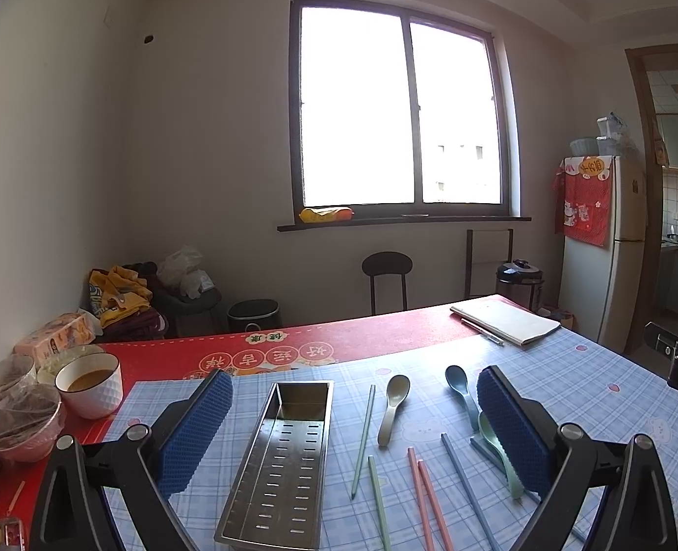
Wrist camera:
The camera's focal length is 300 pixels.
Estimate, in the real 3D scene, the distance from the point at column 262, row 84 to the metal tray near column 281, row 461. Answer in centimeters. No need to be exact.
150
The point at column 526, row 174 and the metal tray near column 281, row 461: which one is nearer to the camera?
metal tray near column 281, row 461
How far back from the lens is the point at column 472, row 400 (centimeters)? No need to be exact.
39
